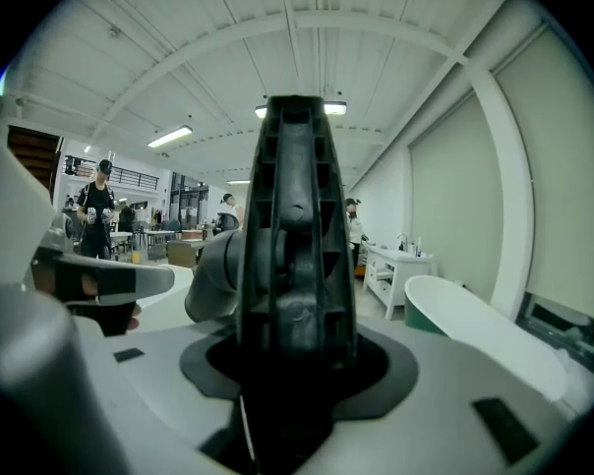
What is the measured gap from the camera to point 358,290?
2375mm

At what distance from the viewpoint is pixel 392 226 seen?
242.5 centimetres

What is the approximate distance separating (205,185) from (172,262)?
3.353 m

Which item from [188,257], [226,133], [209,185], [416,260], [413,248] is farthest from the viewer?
[209,185]

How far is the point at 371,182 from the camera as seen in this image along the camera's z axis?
350.0cm

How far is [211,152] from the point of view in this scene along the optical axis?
3.257 metres

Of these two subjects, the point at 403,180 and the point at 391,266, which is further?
the point at 403,180

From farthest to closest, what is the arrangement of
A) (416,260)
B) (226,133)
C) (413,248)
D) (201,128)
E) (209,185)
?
1. (209,185)
2. (226,133)
3. (201,128)
4. (413,248)
5. (416,260)

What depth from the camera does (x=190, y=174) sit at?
3926 millimetres

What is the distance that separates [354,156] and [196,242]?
13.343 ft

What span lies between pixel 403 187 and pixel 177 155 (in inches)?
204.43

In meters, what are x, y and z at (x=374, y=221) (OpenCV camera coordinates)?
(1.842, -0.375, 3.297)

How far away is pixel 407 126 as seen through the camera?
1.746 meters

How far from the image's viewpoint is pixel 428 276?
105.1cm

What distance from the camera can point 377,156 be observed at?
287.7 cm

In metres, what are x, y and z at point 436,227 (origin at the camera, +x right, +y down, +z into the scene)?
(1.817, -0.127, 1.512)

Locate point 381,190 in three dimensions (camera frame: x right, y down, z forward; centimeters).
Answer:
(186.2, -104.9, 294.9)

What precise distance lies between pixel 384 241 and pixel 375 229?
53.8 centimetres

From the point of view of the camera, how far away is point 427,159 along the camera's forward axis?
5.234 feet

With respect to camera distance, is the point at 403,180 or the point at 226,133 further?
the point at 226,133

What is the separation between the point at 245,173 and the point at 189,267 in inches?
138.29

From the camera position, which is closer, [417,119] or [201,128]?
[417,119]

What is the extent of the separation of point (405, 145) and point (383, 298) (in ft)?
8.353
